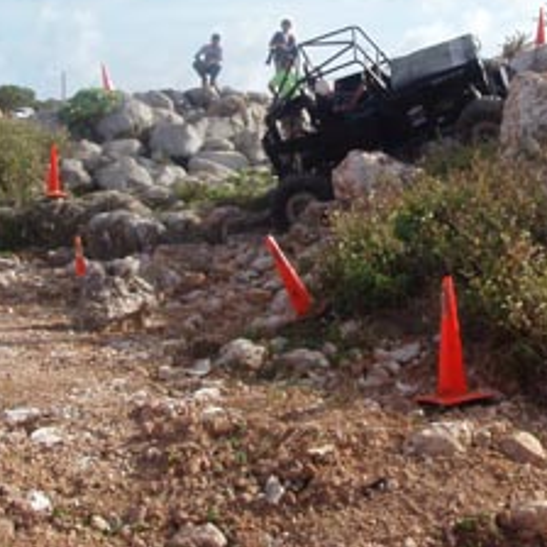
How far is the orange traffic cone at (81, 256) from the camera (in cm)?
1139.8
